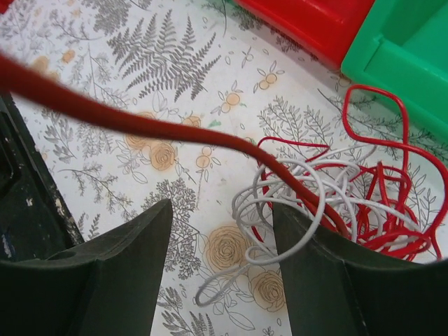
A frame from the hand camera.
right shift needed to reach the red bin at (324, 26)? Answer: Yes.
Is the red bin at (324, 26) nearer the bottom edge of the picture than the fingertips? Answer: No.
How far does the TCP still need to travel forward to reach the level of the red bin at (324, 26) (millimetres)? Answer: 109 mm.
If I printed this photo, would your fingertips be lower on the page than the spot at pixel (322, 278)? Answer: No.
